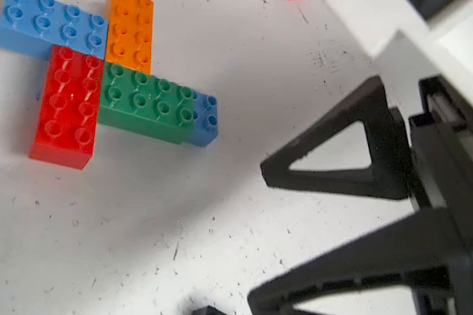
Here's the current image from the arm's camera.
Suppose a half-photo thumbnail must include the blue brick located at (40,23). Which half, left or right, should it show? Answer: left
Tracing a straight line with your finger from the blue brick located at (40,23) toward the green brick located at (144,104), do you move left or right? Answer: right
